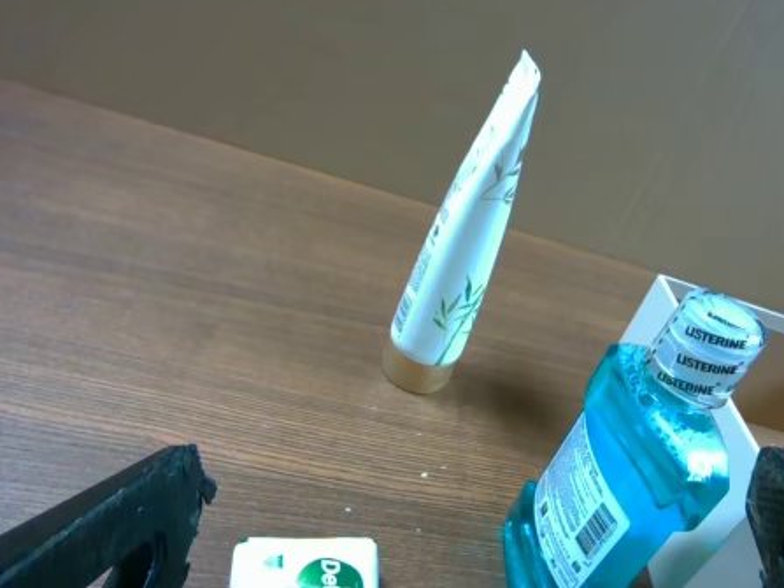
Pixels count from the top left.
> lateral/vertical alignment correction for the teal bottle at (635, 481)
5.8cm right and 8.6cm down
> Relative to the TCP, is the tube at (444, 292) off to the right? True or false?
false
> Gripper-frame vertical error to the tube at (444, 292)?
8.2cm down
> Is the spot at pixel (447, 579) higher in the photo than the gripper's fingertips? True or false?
false
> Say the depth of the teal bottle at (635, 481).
20.6cm
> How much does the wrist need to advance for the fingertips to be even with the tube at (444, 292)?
22.0cm
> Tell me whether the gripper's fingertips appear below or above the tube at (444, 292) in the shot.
below
